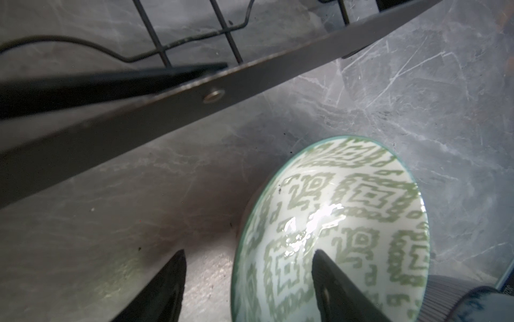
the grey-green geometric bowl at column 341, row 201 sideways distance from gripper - 6.8 centimetres right
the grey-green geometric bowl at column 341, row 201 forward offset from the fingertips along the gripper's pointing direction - 4.2 centimetres
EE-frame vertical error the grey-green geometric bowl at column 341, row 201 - 0.1 centimetres up
